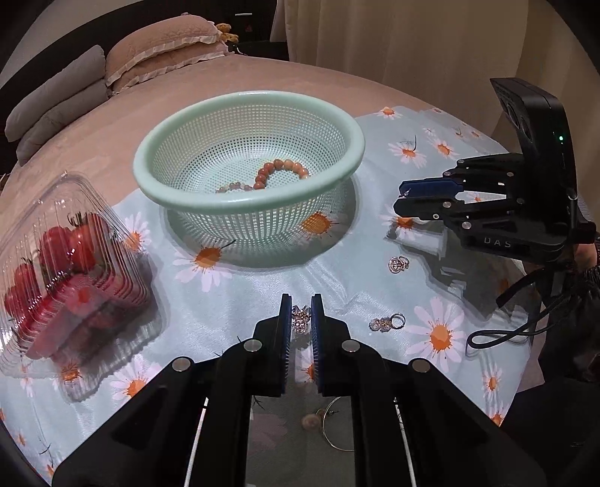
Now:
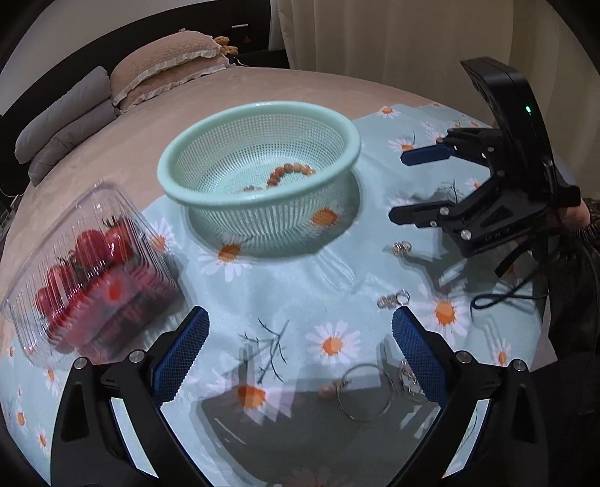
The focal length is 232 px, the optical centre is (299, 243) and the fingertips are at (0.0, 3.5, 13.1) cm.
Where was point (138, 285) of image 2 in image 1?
[104, 295]
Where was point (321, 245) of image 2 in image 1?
[311, 256]
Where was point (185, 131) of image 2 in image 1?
[168, 119]
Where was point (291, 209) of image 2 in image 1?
[280, 215]
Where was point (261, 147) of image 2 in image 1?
[252, 139]
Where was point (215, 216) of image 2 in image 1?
[193, 217]
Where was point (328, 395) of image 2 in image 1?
[312, 425]
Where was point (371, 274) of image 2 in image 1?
[364, 292]
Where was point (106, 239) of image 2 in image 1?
[70, 240]
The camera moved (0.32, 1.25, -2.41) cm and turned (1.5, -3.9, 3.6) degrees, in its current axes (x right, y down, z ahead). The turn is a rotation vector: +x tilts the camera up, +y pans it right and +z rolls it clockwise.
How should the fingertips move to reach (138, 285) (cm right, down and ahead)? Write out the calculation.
Match in image 1: (104, 295)
Lens distortion: too large to triangulate
Depth ≈ 13.8 cm
Right of the camera ≈ -11.8 cm
Down from the camera ≈ 3.1 cm
From the fingertips = (right, down, depth) − fingertips = (-11.8, 3.1, 13.8) − (0.0, 3.5, 13.1) = (-11.8, -0.4, 0.7) cm
Between the fingers? no
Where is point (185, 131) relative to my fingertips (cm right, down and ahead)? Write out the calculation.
Match in image 1: (168, 119)
Lens distortion: too large to triangulate
Depth ≈ 23.4 cm
Right of the camera ≈ -13.9 cm
Down from the camera ≈ -13.7 cm
From the fingertips = (right, down, depth) − fingertips = (-13.9, -13.7, 23.4) − (0.0, 3.5, 13.1) = (-13.9, -17.2, 10.3) cm
Between the fingers? no
